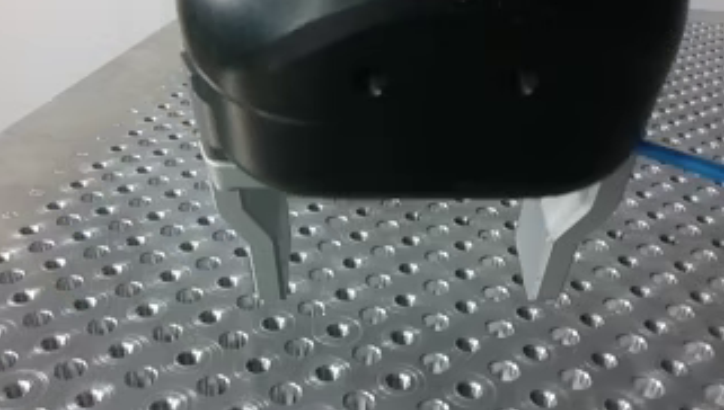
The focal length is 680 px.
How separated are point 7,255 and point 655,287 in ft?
0.739

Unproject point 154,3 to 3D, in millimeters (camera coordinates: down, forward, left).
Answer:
(-323, 1126, 333)

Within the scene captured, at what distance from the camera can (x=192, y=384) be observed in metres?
0.184

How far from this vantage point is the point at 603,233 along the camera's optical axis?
0.272 m

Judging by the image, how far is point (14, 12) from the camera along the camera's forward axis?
45.77 inches

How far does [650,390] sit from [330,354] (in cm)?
9.2

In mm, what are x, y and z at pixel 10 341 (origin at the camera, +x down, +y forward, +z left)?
(39, 196, 101)

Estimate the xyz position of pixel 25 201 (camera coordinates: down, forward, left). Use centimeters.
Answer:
(-0.1, 27.2, 13.3)

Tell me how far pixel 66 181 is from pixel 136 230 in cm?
5.7

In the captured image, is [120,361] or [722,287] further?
[722,287]

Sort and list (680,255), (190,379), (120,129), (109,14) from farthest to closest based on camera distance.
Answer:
(109,14)
(120,129)
(680,255)
(190,379)

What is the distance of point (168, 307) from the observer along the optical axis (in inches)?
8.45

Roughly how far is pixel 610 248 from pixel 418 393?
0.115m

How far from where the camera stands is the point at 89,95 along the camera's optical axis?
0.386 m

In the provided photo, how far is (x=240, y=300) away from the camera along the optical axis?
0.723ft

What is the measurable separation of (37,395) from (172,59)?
31.7 centimetres

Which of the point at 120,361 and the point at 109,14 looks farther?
the point at 109,14

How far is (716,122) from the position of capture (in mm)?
395

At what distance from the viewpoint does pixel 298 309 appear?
218mm

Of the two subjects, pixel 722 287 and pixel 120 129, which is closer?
pixel 722 287

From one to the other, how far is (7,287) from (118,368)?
59 millimetres

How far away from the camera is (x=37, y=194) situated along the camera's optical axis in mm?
278

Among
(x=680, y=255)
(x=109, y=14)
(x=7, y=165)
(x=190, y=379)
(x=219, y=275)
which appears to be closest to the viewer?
(x=190, y=379)
